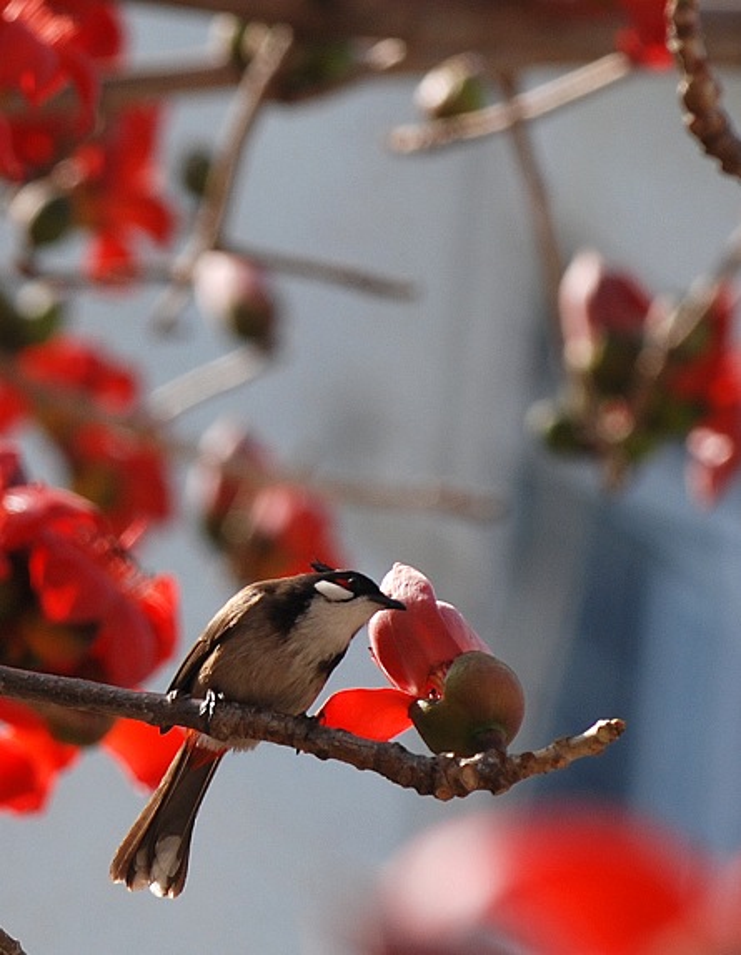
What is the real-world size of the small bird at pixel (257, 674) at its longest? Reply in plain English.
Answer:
Maybe 0.16 metres.
